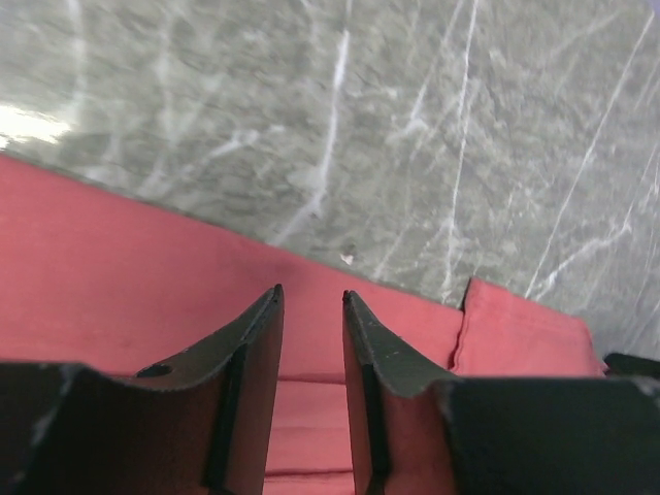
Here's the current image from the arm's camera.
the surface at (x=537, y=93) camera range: 315 mm.
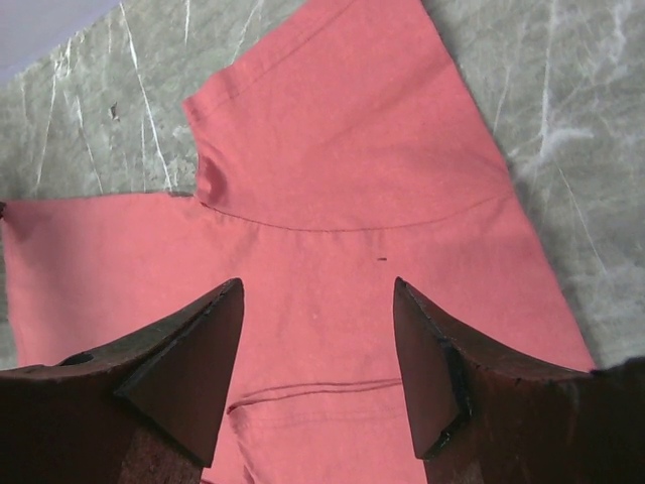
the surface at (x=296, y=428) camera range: 295 mm.
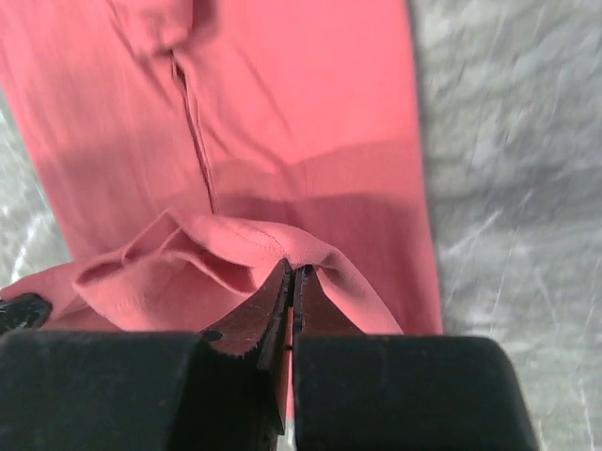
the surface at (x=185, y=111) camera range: 196 mm.
